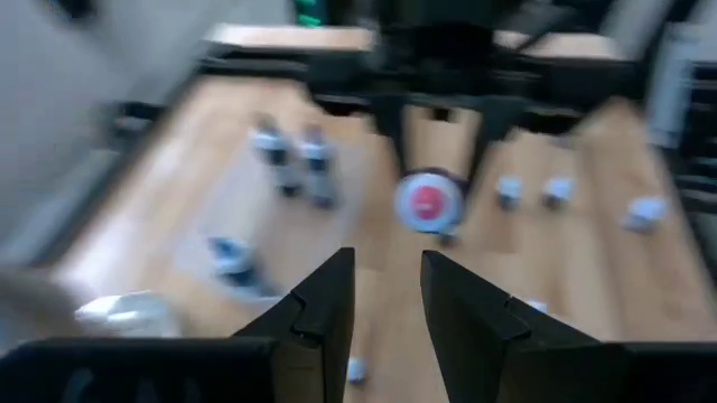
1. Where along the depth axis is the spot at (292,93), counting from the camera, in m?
about 0.643 m
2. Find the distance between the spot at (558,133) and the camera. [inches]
about 9.9 in
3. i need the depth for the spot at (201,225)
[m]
about 0.470 m
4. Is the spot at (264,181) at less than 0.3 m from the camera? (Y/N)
N
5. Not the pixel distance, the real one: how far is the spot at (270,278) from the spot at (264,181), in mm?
about 154 mm
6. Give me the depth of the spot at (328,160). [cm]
about 41.2 cm
